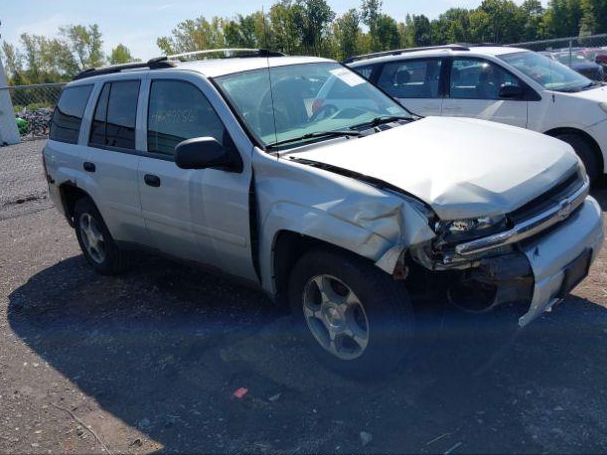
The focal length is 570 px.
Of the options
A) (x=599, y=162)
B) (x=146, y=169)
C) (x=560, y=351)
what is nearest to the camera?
(x=560, y=351)

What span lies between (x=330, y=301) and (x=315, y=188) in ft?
2.23

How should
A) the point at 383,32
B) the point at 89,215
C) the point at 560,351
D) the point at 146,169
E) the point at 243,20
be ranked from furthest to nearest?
the point at 383,32, the point at 243,20, the point at 89,215, the point at 146,169, the point at 560,351

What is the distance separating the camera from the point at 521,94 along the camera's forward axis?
6.97 metres

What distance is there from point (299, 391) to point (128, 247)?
239 centimetres

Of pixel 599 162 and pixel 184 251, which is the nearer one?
pixel 184 251

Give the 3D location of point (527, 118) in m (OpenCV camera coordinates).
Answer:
(2.73, -1.33, 6.97)

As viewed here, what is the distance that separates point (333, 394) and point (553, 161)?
1.93 m

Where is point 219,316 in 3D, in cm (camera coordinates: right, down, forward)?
(-66, 70, 452)

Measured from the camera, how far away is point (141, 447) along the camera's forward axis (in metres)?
3.14

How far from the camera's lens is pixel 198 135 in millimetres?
4012

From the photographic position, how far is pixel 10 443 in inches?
131

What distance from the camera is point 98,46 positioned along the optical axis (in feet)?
226

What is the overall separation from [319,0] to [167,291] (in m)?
4.60

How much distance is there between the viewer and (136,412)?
3.46 meters

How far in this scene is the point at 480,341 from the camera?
11.2 ft

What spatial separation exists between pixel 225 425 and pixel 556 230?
2.19 m

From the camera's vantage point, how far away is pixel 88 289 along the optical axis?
17.8 feet

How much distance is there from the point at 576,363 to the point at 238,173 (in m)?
2.36

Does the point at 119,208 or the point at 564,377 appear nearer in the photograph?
the point at 564,377

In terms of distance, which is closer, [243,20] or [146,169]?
[146,169]

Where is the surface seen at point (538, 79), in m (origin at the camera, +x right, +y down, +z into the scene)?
(2.90, -1.83, 7.05)

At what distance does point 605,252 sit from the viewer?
5.01 m
